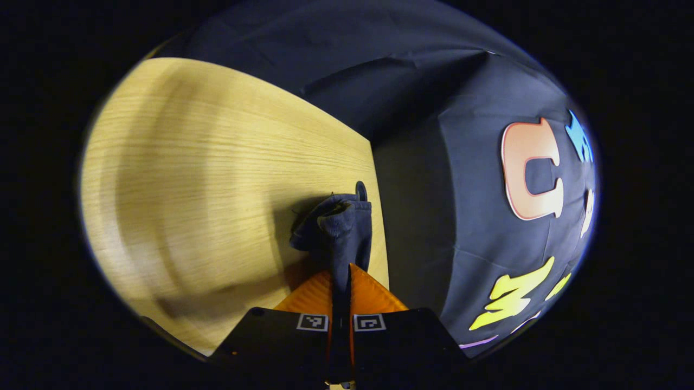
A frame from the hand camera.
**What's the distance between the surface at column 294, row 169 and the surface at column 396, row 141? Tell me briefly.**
roughly 12.8 in

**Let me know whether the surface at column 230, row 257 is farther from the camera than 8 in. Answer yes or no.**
no

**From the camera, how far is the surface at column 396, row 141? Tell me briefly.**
15.5 in or so.

